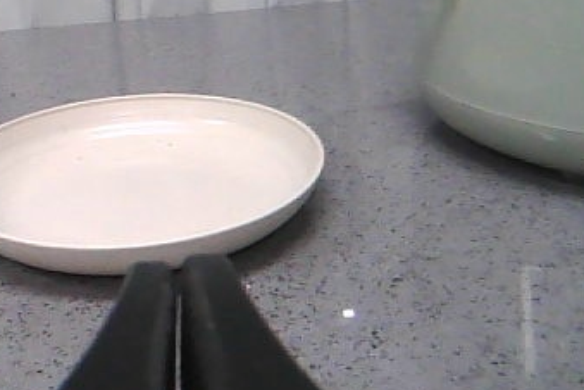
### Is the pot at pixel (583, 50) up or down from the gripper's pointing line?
Down.

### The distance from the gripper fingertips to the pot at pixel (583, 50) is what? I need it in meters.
roughly 0.338 meters

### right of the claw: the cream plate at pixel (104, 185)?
No

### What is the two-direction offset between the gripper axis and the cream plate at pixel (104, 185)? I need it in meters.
Left 0.032 meters, down 0.138 meters.

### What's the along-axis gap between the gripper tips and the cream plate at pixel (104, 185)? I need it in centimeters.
31.1 centimeters.

